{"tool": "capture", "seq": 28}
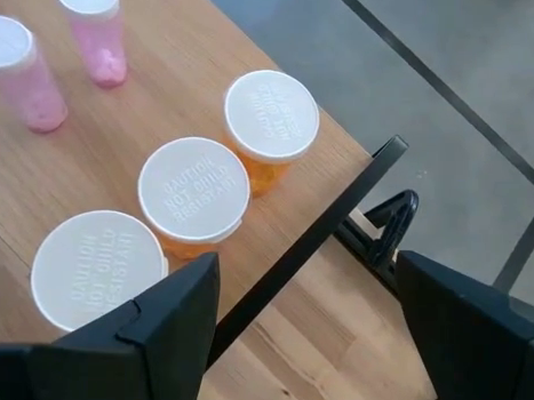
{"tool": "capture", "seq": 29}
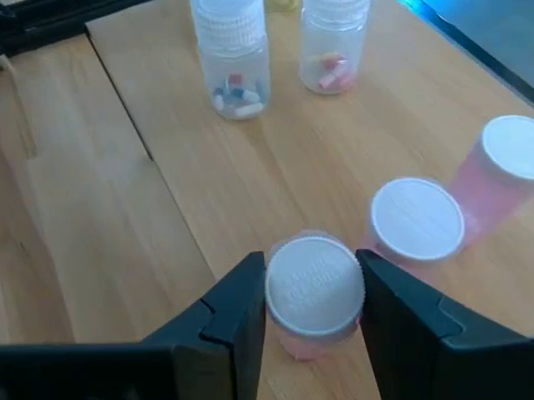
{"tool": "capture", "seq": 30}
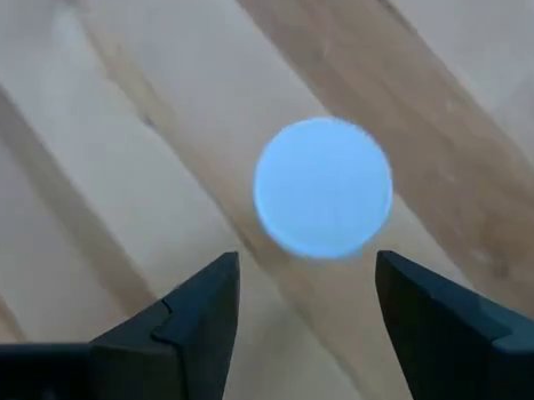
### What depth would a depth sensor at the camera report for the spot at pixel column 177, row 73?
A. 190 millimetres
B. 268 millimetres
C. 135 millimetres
C.

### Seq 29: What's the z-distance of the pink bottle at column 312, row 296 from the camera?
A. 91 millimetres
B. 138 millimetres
A.

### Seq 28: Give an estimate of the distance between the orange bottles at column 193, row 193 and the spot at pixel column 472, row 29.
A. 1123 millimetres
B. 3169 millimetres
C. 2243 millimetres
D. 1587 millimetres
C.

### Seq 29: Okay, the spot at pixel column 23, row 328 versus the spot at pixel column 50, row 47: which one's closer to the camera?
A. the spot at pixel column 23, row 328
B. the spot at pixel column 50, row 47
A.

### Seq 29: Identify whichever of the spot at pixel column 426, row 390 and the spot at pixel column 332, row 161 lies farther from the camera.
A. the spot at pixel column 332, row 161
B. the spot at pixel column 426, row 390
A.

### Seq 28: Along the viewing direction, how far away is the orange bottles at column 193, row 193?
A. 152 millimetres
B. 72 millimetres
A.

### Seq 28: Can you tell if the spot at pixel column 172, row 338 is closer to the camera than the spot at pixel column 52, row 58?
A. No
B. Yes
B.

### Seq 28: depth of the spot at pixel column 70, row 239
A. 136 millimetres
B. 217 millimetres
A.

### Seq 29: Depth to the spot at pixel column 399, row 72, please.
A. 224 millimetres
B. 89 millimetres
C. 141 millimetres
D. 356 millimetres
A.

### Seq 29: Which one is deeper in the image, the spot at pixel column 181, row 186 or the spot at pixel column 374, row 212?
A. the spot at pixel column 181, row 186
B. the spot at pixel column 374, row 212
A.

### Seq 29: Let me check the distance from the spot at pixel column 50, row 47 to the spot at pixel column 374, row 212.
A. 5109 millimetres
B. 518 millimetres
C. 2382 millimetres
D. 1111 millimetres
B.

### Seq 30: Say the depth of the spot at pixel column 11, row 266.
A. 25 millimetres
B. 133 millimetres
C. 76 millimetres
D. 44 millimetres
B.

